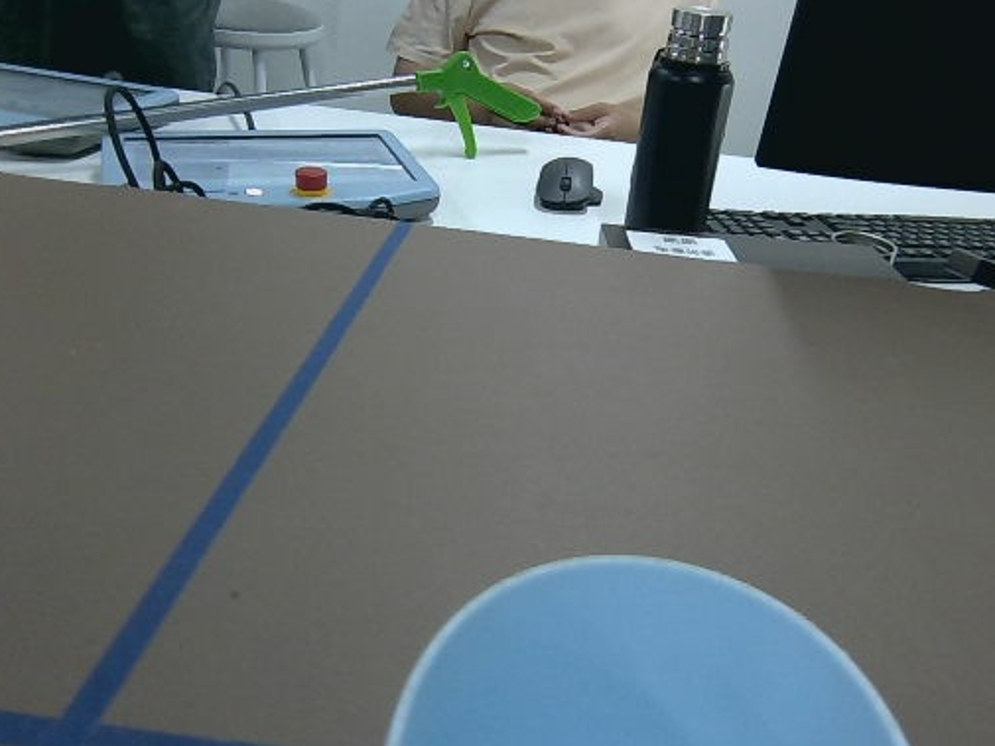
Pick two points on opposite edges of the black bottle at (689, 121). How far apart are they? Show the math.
Physical span ~ 6.7 cm
Endpoints: (642, 113), (723, 127)
Apparent span = sqrt((723 - 642)**2 + (127 - 113)**2) = 82 px
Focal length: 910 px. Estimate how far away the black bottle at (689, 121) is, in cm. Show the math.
Depth = focal length * physical span / apparent span = 910 * 6.7 / 82 = 74.4 cm
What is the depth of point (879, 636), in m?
0.296
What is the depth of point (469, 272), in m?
0.523
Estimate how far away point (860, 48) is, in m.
0.625
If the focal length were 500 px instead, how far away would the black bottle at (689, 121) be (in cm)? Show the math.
Depth = focal length * physical span / apparent span = 500 * 6.7 / 82 = 40.9 cm
